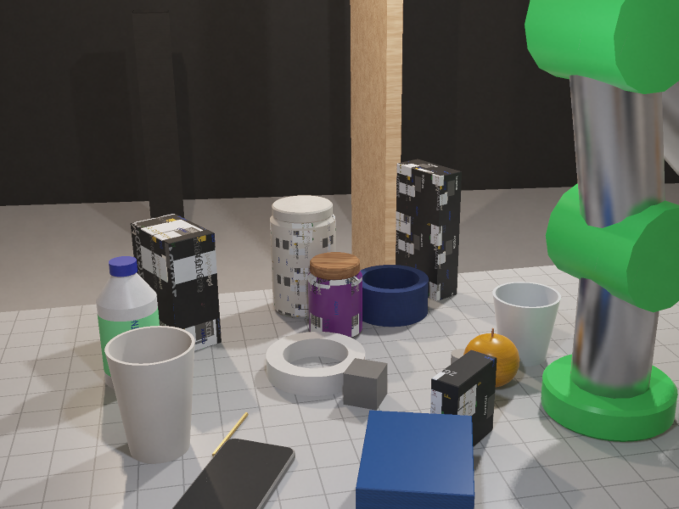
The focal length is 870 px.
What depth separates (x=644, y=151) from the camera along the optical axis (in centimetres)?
77.8

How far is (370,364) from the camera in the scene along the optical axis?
943mm

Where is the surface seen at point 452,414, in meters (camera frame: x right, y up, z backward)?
(0.107, -0.151, -0.816)

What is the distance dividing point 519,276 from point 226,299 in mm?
432

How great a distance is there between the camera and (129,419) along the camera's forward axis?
0.82 meters

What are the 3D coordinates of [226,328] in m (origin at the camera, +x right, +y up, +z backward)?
(-0.147, -0.096, -1.121)

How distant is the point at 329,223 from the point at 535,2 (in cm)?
42.7

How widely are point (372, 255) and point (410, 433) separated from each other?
1.83 metres

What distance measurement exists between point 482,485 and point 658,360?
345 mm

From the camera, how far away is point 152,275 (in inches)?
41.46

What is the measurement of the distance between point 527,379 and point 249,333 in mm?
353

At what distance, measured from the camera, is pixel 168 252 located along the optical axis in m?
1.00

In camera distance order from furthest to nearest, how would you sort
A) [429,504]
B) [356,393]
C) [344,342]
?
[344,342], [356,393], [429,504]

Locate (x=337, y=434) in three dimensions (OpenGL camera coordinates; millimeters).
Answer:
(-2, -184, -881)

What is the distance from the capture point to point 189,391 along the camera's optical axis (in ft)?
2.73

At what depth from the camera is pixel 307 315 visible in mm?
1138

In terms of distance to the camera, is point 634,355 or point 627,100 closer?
point 627,100

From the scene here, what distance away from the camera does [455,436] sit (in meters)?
0.76

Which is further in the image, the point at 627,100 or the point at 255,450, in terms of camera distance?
the point at 255,450

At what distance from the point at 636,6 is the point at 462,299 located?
571 millimetres

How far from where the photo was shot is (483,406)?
0.85 meters

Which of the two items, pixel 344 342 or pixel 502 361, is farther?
pixel 344 342

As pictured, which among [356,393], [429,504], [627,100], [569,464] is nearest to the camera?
[429,504]
